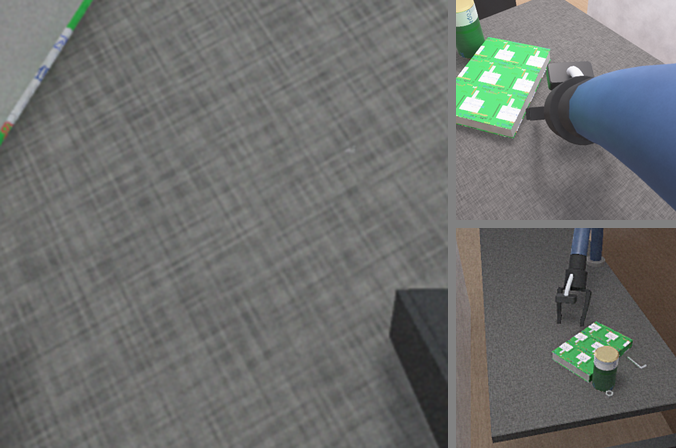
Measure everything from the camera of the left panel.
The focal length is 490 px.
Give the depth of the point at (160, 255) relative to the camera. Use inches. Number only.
4.3
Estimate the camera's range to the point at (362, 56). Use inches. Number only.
4.5
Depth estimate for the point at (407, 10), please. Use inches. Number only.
4.6
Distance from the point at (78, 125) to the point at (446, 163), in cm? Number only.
8.5
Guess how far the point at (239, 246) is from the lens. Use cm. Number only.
10.7
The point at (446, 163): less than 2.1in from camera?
no
